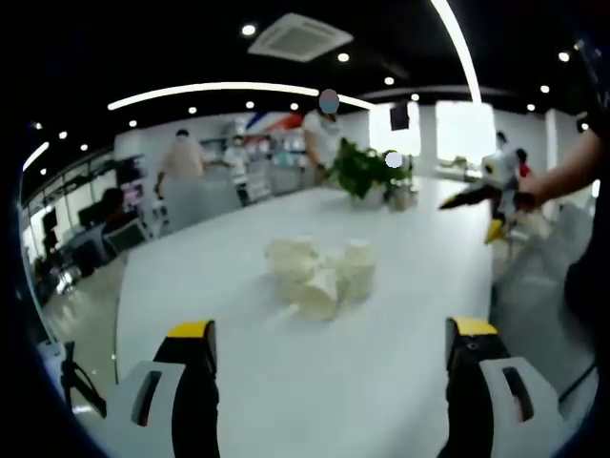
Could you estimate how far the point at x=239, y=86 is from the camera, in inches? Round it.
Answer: Its depth is about 109 in.
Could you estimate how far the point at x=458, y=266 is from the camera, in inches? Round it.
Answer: Its depth is about 17 in.
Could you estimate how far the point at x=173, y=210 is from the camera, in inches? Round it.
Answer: Its depth is about 33 in.
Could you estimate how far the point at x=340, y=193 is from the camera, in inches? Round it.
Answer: Its depth is about 51 in.
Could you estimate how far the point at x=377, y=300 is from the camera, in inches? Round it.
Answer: Its depth is about 15 in.
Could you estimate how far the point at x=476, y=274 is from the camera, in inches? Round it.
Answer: Its depth is about 15 in.
